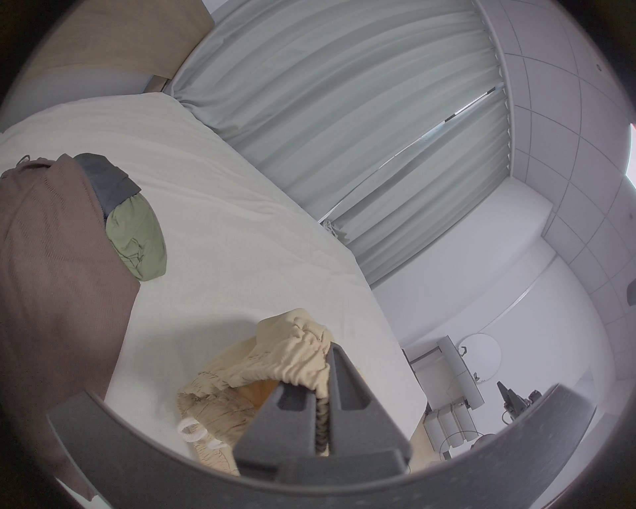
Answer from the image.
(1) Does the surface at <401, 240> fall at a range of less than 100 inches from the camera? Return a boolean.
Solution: True
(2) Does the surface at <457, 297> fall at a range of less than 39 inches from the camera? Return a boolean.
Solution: False
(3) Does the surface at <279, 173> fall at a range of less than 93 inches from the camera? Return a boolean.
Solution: True
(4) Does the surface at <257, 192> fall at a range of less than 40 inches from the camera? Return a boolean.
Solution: True
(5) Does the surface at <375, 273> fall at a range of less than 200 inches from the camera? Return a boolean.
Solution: True
